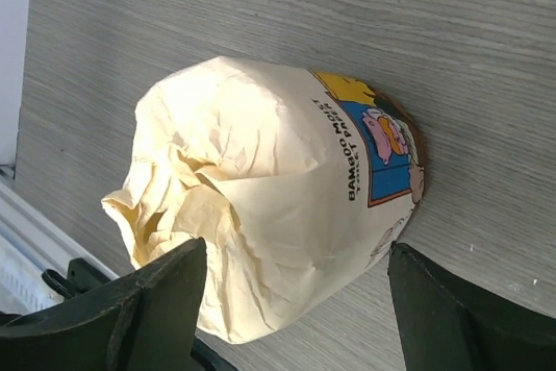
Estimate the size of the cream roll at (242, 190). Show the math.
Physical size ~ 14.9 cm
Edge pixels: (134, 265), (383, 93)
Size in pixels = sqrt((383 - 134)**2 + (265 - 93)**2) = 303 px
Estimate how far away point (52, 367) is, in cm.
6.1
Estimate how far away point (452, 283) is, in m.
0.101
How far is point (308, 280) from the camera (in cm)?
14.3
